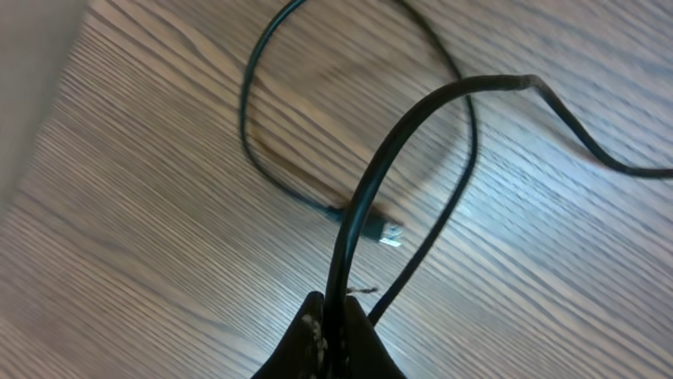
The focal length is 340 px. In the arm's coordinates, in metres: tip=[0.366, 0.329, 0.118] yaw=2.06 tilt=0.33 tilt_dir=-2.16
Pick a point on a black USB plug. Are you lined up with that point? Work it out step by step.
Black USB plug: pixel (382, 231)
Spot straight below the gripper: (366, 212)
Gap right in the picture ≈ 0.010 m
Gap up in the picture ≈ -0.011 m
Picture right, in the arm's axes = (cos(yaw), sin(yaw)) = (cos(2.06), sin(2.06)) = (-0.470, 0.883)
Picture up, in the arm's axes = (-sin(yaw), cos(yaw)) = (-0.883, -0.470)
Move = gap right * picture right + gap up * picture up = 0.010 * (-0.470, 0.883) + (-0.011) * (-0.883, -0.470) = (0.005, 0.014) m
Target = tip + move = (0.366, 0.329) + (0.005, 0.014) = (0.371, 0.343) m
Distance to move = sqrt(0.005^2 + 0.014^2) = 0.015 m
Lined up (within 0.02 m)? 0.015 < 0.02, so yes
